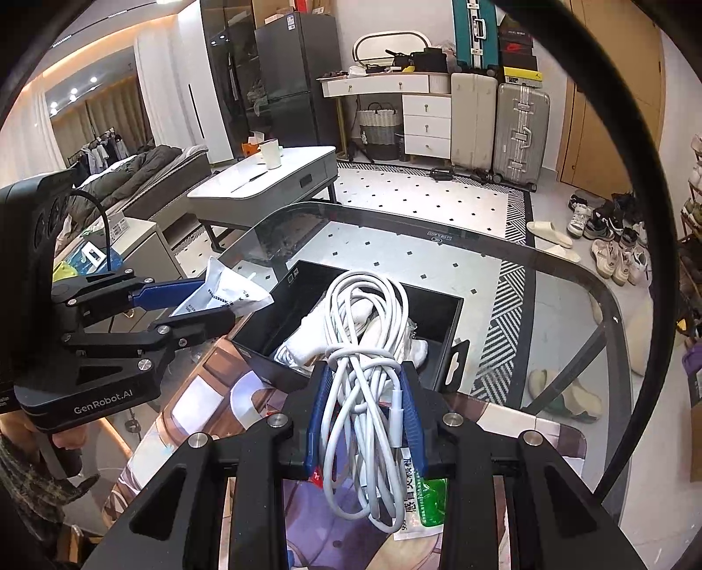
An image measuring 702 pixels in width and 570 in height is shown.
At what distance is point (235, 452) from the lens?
2.59 inches

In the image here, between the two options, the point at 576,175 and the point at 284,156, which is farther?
the point at 576,175

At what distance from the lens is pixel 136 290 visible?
0.135 meters

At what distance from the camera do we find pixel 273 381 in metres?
0.242

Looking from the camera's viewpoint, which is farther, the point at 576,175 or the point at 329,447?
the point at 576,175

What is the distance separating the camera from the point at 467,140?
4.763 ft

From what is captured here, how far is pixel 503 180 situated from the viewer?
1.521 metres

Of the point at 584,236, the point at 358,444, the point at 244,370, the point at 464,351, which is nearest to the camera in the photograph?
the point at 358,444

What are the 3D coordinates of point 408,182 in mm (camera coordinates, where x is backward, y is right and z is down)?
(-1580, 281, -775)

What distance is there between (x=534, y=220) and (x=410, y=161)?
104.9 centimetres

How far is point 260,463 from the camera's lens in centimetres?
5.8

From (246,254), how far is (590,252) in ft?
4.878

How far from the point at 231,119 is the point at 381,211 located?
2.787m

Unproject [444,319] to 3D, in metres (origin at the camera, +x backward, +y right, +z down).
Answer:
(-0.254, 0.078, 0.016)

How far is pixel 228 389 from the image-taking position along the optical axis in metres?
0.259

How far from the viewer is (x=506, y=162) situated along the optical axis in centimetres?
140.2

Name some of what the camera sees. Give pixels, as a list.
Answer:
- white cable (369, 316)

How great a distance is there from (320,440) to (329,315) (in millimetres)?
66
